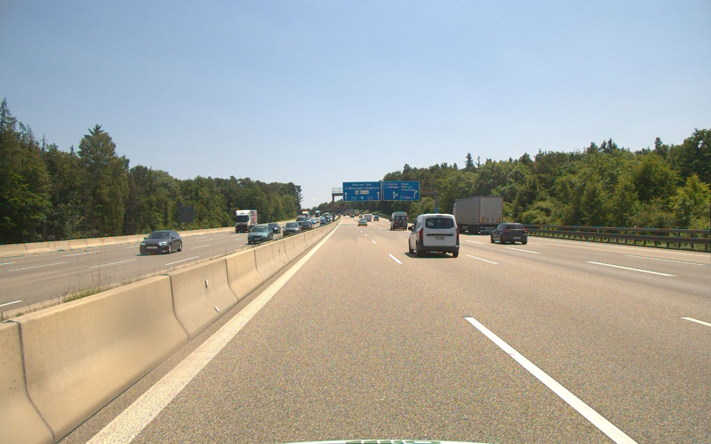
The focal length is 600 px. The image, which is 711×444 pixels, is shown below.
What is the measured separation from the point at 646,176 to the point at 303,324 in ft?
184

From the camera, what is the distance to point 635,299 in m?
11.6

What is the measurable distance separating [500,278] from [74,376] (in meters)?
13.0

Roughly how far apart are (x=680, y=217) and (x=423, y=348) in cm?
4317

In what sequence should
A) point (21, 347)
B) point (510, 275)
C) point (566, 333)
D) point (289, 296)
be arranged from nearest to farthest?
point (21, 347)
point (566, 333)
point (289, 296)
point (510, 275)

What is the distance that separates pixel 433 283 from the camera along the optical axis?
14668mm

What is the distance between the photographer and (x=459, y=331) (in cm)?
836

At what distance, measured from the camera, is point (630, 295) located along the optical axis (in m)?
12.4

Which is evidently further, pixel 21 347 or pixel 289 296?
pixel 289 296

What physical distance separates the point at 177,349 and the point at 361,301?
4.92m

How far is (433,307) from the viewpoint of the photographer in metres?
10.7

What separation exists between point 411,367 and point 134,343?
2838 mm

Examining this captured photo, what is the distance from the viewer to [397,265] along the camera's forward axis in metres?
20.4

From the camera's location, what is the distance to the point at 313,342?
296 inches

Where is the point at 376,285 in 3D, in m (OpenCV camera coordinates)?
(0.35, 1.52, 14.33)

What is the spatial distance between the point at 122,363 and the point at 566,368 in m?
4.42

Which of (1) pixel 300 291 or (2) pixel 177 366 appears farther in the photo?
(1) pixel 300 291

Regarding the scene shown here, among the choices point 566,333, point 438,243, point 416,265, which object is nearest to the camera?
point 566,333

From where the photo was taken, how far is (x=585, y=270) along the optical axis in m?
18.4

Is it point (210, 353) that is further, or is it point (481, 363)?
point (210, 353)

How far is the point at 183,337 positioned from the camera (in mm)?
7237

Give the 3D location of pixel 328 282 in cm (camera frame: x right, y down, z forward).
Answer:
(-82, 152, 1492)

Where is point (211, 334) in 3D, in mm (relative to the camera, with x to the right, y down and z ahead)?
(-2013, 1491, 8045)
